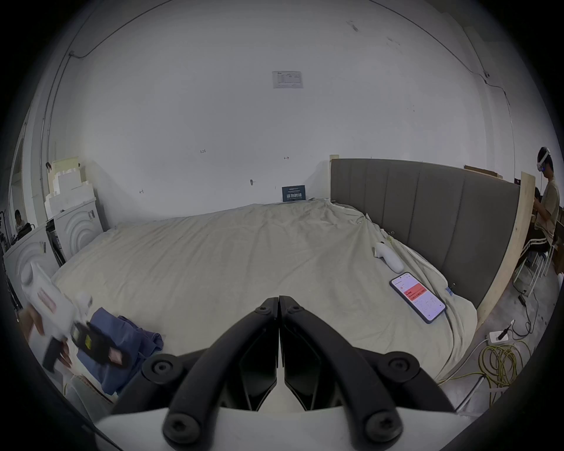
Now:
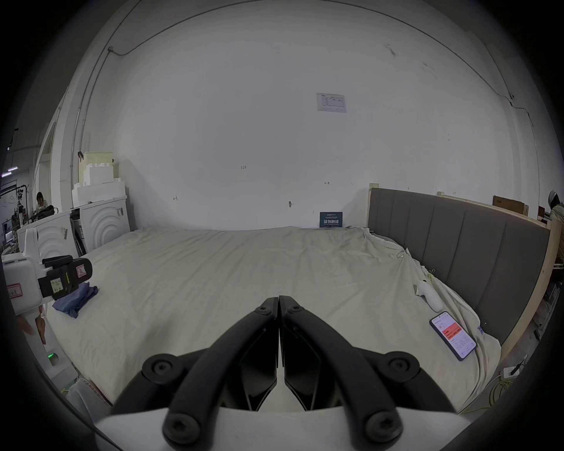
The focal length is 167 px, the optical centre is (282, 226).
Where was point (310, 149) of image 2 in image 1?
[267, 126]
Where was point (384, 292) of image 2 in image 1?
[340, 255]
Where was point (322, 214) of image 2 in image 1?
[284, 189]
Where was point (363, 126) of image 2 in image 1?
[321, 100]
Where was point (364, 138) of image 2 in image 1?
[322, 111]
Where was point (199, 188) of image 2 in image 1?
[162, 178]
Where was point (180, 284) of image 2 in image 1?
[149, 269]
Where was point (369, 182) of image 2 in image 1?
[329, 154]
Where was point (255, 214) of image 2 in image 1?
[218, 196]
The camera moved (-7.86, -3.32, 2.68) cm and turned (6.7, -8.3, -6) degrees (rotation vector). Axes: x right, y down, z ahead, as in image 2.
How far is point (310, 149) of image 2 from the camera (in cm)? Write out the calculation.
Match in image 1: (267, 126)
Lens distortion: too large to triangulate
Estimated depth ~ 110.1 cm
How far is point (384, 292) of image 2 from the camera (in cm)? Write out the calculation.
Match in image 1: (340, 255)
Lens distortion: too large to triangulate
Estimated depth ~ 43.1 cm
